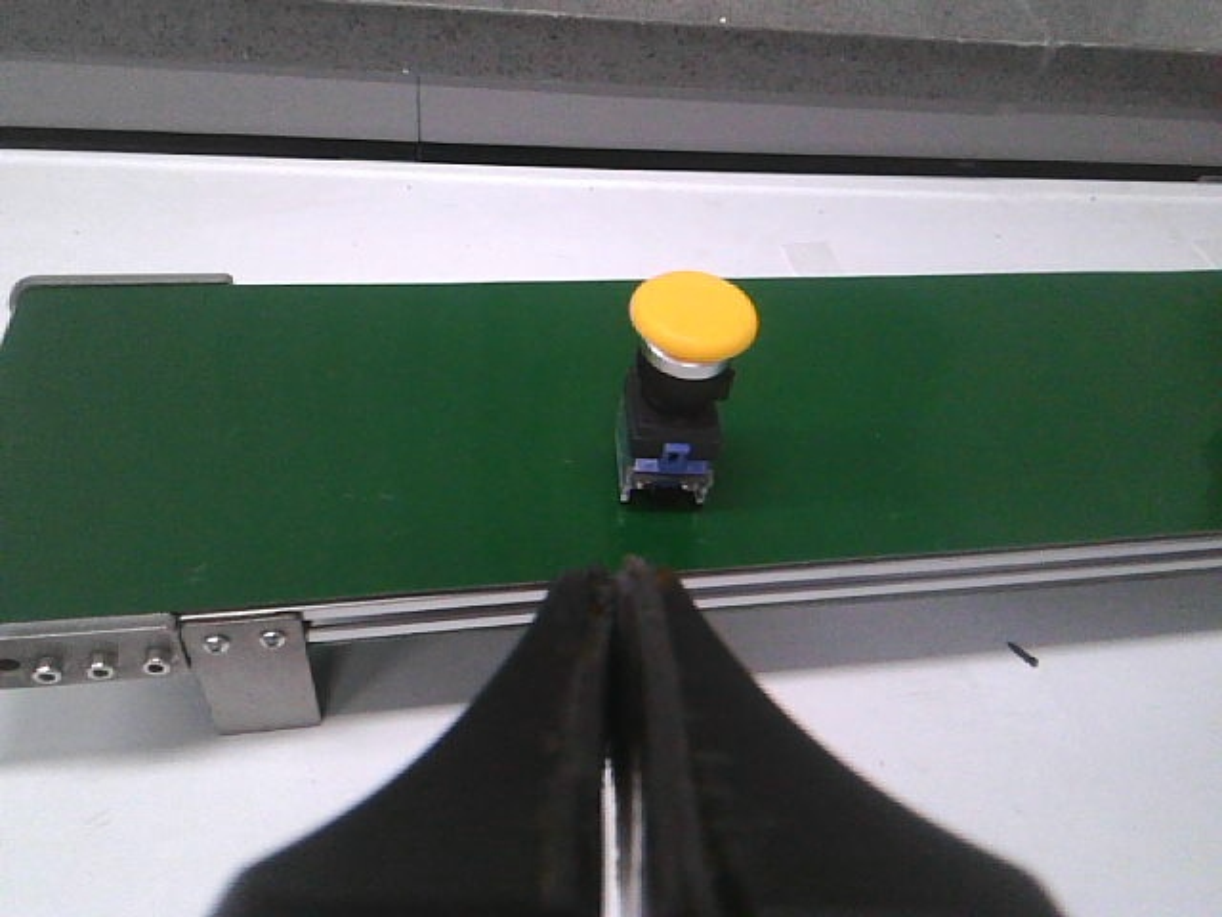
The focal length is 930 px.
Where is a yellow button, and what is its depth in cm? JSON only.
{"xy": [690, 314], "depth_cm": 27.4}
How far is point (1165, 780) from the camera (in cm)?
35.0
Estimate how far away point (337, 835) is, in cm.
6.3
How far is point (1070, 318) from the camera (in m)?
0.43
